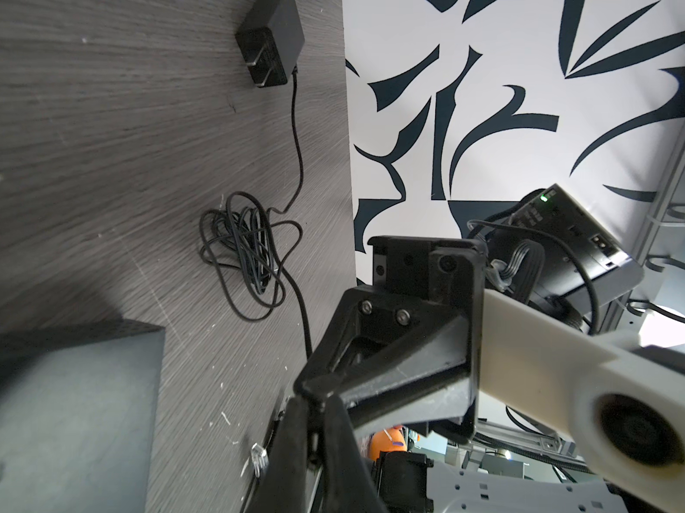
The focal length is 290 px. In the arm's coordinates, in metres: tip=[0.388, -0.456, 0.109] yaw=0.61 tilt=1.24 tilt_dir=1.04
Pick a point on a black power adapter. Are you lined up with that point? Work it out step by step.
Black power adapter: pixel (268, 37)
Going straight down, the gripper lands at: (161, 382)
Gap right in the picture ≈ 0.083 m
Gap up in the picture ≈ 0.169 m
Picture right, in the arm's axes = (cos(yaw), sin(yaw)) = (cos(0.61), sin(0.61)) = (0.820, 0.573)
Picture up, in the arm's axes = (-sin(yaw), cos(yaw)) = (-0.573, 0.820)
Move = gap right × picture right + gap up × picture up = 0.083 × (0.820, 0.573) + 0.169 × (-0.573, 0.820) = (-0.029, 0.186) m
Target = tip + move = (0.388, -0.456) + (-0.029, 0.186) = (0.359, -0.270) m
Distance to move = √((-0.029)² + 0.186²) = 0.188 m
Lined up (within 0.02 m)? 0.188 ≥ 0.02, so no
